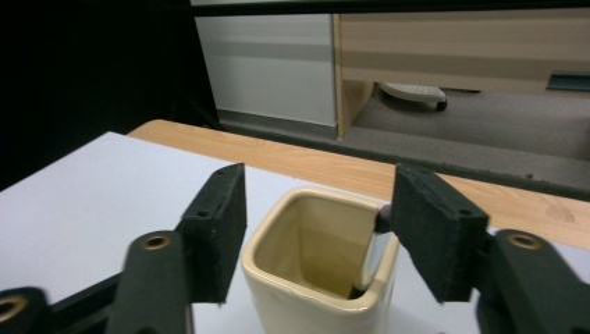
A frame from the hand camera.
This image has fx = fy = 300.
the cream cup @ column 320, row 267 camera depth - 10 inches.
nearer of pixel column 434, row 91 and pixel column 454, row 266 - Pixel column 454, row 266.
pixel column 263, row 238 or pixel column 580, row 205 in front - Pixel column 263, row 238.
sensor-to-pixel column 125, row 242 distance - 13 inches.
